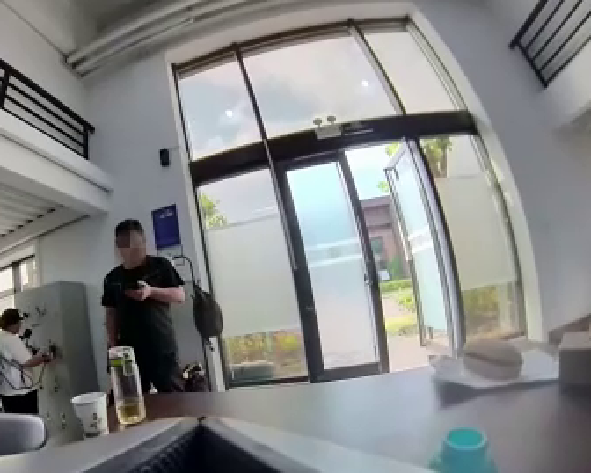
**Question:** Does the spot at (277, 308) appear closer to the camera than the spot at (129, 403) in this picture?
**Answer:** no

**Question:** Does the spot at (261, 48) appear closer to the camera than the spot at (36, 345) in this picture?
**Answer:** no

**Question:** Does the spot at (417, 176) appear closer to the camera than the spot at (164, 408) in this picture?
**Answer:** no

